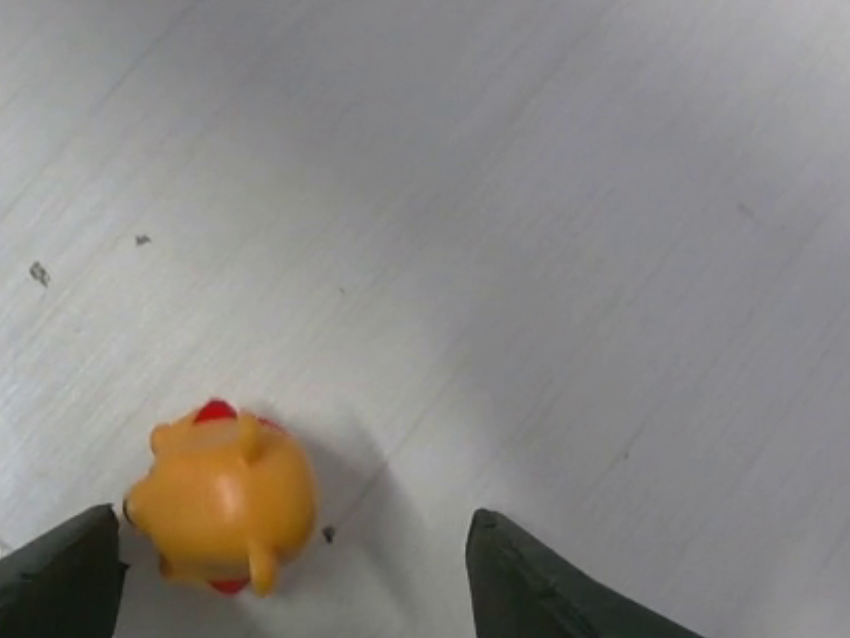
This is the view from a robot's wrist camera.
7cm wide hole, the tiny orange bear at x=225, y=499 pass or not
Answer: Yes.
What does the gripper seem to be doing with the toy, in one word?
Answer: Grasping
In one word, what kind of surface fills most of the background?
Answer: Wood
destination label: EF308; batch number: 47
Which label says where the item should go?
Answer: The item should go to the place labelled EF308.
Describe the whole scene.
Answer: A small orange-yellow toy animal with bits of red on it sits between two dark gripper fingers at the bottom of the view. The pale surface around it is mostly bare, with faint diagonal lines and a few small dark marks.
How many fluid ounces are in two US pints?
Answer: There are 32 US fluid ounces in two US pints.
